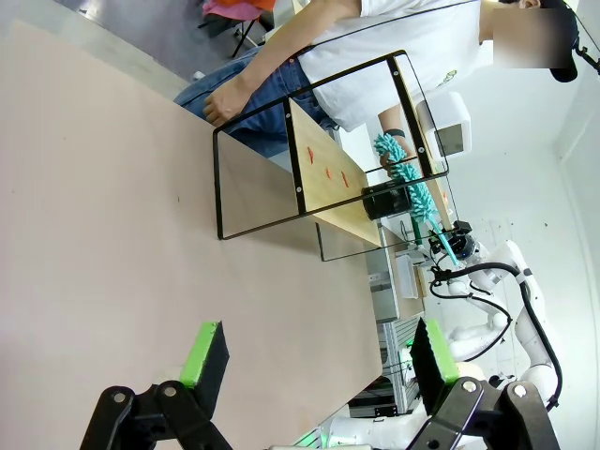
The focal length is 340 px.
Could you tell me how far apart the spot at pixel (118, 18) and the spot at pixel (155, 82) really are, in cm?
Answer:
39.0 centimeters.
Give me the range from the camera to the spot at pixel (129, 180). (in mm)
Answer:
410 millimeters.
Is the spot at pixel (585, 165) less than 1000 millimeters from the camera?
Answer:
Nope.
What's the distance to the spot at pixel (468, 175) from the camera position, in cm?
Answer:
356.1 centimeters.
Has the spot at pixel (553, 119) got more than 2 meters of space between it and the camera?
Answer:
Yep.
